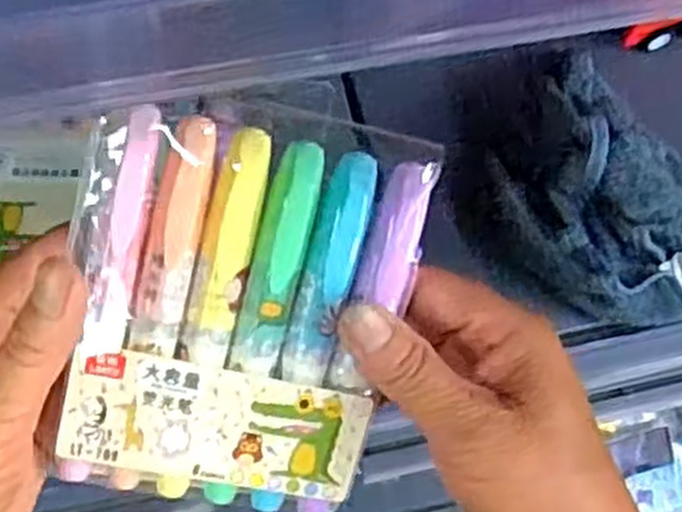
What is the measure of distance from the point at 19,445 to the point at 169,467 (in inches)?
2.71

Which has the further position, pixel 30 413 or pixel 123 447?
pixel 123 447

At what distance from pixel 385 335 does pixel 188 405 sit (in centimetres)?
7.7

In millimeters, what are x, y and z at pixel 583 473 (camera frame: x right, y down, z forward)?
(85, 77, 318)

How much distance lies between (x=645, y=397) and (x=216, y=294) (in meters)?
1.080

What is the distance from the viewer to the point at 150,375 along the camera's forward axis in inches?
12.31

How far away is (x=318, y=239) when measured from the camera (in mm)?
318

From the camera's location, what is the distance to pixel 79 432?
1.024ft

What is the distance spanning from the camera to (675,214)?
1.525 ft

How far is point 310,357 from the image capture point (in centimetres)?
32.9

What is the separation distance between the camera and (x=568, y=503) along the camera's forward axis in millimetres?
312

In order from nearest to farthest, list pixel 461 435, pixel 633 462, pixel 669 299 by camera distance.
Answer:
pixel 461 435 < pixel 669 299 < pixel 633 462

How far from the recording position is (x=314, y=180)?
0.315m

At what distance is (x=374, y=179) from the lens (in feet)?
1.041

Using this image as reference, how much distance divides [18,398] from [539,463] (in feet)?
0.583

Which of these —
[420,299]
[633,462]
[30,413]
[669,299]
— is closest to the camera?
[30,413]

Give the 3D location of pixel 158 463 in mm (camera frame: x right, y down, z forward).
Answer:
(-68, 78, 321)

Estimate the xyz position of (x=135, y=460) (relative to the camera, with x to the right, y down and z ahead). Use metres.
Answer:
(-0.077, 0.076, 0.319)

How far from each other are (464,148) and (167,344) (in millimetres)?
272

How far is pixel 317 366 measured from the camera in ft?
1.083

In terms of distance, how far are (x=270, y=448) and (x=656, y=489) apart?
3.692 feet

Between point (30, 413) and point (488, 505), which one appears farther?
point (488, 505)

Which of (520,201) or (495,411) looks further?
(520,201)
